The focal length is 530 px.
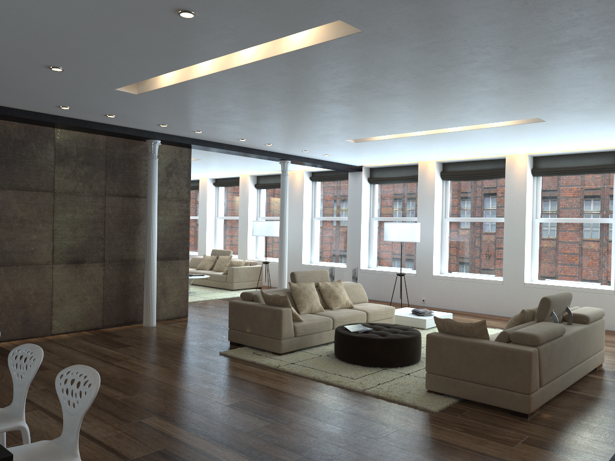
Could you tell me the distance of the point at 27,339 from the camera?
7.19 metres

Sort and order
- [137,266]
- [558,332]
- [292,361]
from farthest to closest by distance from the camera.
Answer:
[137,266]
[292,361]
[558,332]

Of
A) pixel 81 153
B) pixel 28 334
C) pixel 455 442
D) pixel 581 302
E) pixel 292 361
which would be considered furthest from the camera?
pixel 581 302

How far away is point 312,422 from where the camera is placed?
435 centimetres

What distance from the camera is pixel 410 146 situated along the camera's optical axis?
9.01 metres

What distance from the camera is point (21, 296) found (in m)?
7.13

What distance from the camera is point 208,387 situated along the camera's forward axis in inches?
206

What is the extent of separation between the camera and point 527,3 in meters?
3.26

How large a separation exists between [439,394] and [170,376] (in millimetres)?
2754

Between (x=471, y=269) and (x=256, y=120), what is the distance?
19.2 ft

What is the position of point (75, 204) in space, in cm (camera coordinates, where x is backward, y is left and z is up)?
(-765, 333, 37)

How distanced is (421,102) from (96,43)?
336cm

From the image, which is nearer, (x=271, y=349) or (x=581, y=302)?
(x=271, y=349)

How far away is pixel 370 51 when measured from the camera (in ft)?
13.8

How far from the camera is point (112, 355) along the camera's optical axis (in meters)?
6.40

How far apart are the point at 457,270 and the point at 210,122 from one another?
6.16 meters

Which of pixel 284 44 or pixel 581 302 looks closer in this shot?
pixel 284 44

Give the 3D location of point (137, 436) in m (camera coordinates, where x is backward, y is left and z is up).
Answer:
(-4.00, 1.28, -1.54)

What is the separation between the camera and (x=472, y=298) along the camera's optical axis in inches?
407

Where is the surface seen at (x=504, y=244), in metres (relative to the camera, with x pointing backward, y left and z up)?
(-9.93, -3.67, -0.26)

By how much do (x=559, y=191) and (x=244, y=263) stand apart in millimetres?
7415

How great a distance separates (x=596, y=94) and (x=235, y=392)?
4647 millimetres

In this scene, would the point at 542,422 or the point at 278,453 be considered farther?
the point at 542,422
